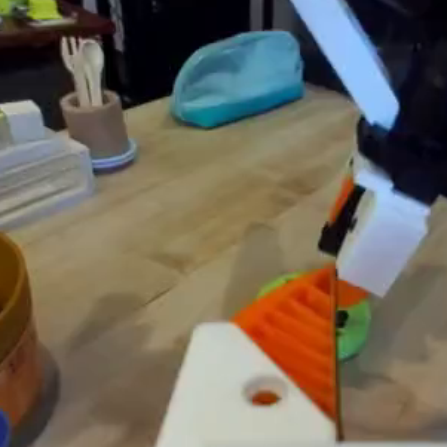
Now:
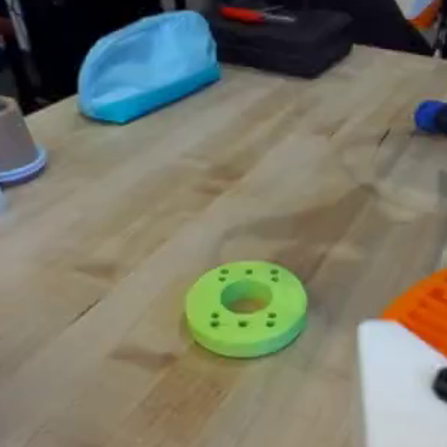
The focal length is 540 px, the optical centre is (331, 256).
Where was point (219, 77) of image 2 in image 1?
[302, 96]
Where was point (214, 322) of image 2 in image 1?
hidden
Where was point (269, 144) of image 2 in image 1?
[342, 165]
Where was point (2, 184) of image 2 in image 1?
[95, 170]
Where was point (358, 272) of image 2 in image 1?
[417, 298]
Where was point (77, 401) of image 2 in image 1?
[140, 379]
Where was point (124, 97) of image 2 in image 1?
[212, 104]
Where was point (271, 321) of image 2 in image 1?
hidden
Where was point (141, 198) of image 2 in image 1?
[218, 199]
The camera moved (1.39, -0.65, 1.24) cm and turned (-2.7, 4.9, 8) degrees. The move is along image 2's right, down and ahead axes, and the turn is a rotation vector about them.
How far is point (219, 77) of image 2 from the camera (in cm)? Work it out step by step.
Match in image 1: (302, 96)
Lens distortion: small
With the camera's turn undone = (302, 96) rotated by (2.7, -4.9, -8) degrees = (230, 75)
Shift in x = 230 - 219 = 11 px
Pixels from centre = 230 - 331 = -101 px
Depth = (focal length * move right - pixels from centre * move ahead) / shift = (540 * 1.39 - (-101) * 1.24) / 11 = (750.6 - (-125.24)) / 11 = 875.84 / 11 = 79.6 cm
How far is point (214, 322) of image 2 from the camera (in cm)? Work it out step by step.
Match in image 1: hidden, so can't triangulate
Estimated depth ≈ 37.6 cm
